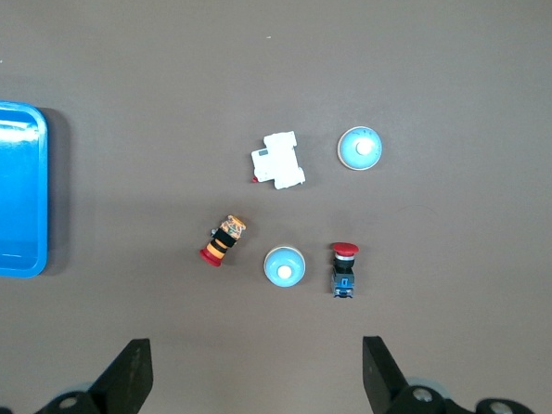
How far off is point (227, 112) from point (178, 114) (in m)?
0.075

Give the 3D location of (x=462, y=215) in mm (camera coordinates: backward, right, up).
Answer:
(-544, 286, -14)

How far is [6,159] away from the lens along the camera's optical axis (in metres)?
0.559

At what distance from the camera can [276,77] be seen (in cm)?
53.3

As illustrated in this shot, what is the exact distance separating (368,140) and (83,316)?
53.1cm

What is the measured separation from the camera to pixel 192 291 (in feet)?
1.895

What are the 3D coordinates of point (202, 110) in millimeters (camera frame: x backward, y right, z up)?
(-542, -110, 144)

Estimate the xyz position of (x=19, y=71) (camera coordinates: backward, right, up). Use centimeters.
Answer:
(-54.6, -38.8, 20.5)

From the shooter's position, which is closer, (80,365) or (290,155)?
(290,155)

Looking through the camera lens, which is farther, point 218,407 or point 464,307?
point 218,407

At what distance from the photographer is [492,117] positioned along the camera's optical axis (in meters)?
0.525

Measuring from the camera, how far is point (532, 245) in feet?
1.788

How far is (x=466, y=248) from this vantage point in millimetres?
550

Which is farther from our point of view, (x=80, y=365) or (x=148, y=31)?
(x=80, y=365)

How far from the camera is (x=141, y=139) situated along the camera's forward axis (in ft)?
1.806

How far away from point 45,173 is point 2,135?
0.104m

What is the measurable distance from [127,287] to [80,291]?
0.080 metres

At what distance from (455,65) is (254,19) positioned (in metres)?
0.301

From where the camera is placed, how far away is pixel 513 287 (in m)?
0.554

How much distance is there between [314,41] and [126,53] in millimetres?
278

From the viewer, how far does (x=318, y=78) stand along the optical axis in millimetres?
530
